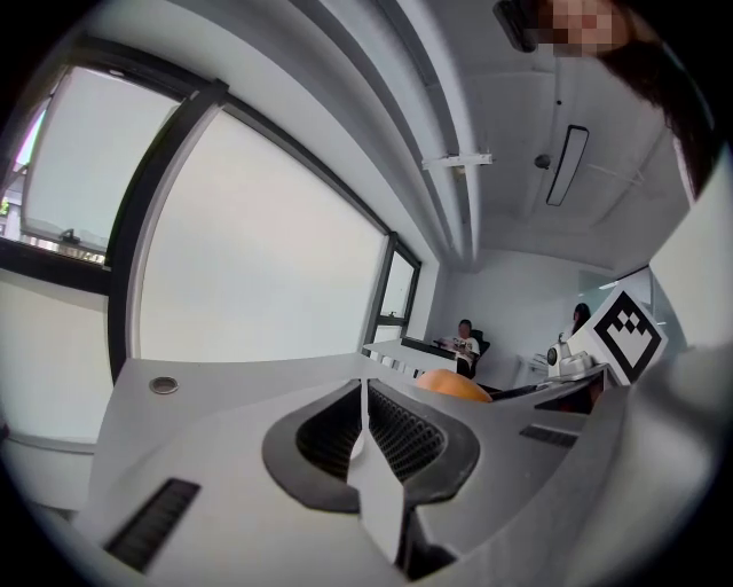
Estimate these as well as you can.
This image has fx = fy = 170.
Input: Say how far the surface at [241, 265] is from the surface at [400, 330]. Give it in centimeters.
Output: about 195.8 centimeters
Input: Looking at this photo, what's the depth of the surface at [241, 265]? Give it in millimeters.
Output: about 669 millimeters
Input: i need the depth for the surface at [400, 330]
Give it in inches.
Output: about 88.1 inches
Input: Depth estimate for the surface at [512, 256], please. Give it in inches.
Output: about 91.0 inches
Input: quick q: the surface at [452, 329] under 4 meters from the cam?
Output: yes
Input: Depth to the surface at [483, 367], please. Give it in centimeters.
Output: about 233.9 centimeters
